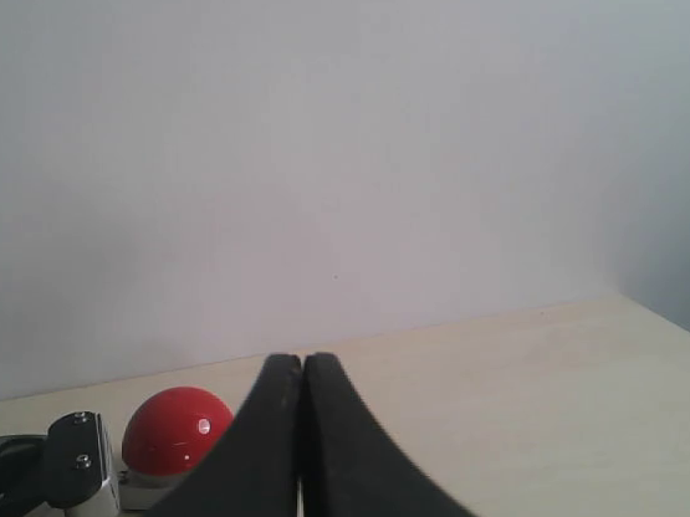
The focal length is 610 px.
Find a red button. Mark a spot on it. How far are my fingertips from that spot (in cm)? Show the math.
Where the fingertips would meet: pixel (296, 391), depth ≈ 12.0 cm
Red button: pixel (175, 429), depth ≈ 47.2 cm
Ahead = object depth - fingertip depth = 47.2 - 12.0 = 35.2 cm
Right of the fingertips ≈ -9.4 cm
Down from the fingertips ≈ 12.2 cm
Total distance = √(ahead² + right² + down²) = √(35.2² + (-9.4)² + 12.2²) = 38.4 cm
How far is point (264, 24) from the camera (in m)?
0.581
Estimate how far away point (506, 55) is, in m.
0.612
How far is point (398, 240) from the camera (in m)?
0.670
